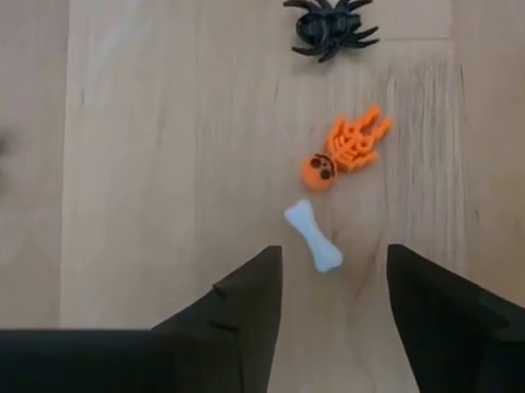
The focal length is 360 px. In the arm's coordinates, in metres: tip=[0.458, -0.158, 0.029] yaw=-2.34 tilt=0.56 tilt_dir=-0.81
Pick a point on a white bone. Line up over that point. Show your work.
White bone: at (326, 252)
Where the gripper would land: (328, 259)
Gap right in the image ≈ -0.001 m
Gap up in the image ≈ 0.003 m
Image right, in the arm's axes = (cos(yaw), sin(yaw)) = (cos(-2.34), sin(-2.34)) = (-0.696, -0.718)
Image up, in the arm's axes = (-sin(yaw), cos(yaw)) = (0.718, -0.696)
Move = gap right × image right + gap up × image up = -0.001 × (-0.696, -0.718) + 0.003 × (0.718, -0.696) = (0.003, -0.001) m
Target = tip + move = (0.458, -0.158) + (0.003, -0.001) = (0.461, -0.159) m
Distance to move = √(0.003² + (-0.001)²) = 0.003 m
Lined up before moving (within 0.02 m)? 0.003 < 0.02, so yes
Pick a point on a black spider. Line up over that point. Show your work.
Black spider: at (326, 27)
Where the gripper would land: (328, 259)
Gap right in the image ≈ -0.001 m
Gap up in the image ≈ 0.082 m
Image right, in the arm's axes = (cos(yaw), sin(yaw)) = (cos(-2.34), sin(-2.34)) = (-0.696, -0.718)
Image up, in the arm's axes = (-sin(yaw), cos(yaw)) = (0.718, -0.696)
Move = gap right × image right + gap up × image up = -0.001 × (-0.696, -0.718) + 0.082 × (0.718, -0.696) = (0.060, -0.056) m
Target = tip + move = (0.458, -0.158) + (0.060, -0.056) = (0.518, -0.214) m
Distance to move = √(0.060² + (-0.056)²) = 0.082 m
Lined up before moving (within 0.02 m)? 0.082 ≥ 0.02, so no
